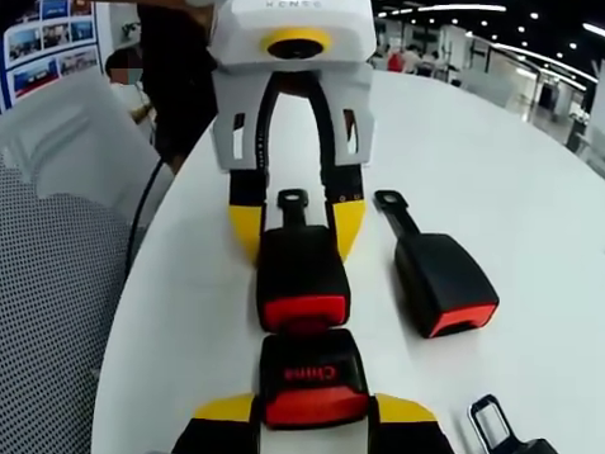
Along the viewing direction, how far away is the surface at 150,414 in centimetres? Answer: About 10.6 cm
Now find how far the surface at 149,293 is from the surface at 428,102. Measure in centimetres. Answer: About 80.7 cm
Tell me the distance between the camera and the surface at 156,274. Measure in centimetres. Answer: About 18.9 cm
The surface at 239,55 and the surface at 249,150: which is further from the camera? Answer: The surface at 249,150
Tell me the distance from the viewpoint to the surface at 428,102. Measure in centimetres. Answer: About 66.8 cm
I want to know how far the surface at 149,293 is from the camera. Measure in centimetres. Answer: About 17.4 cm
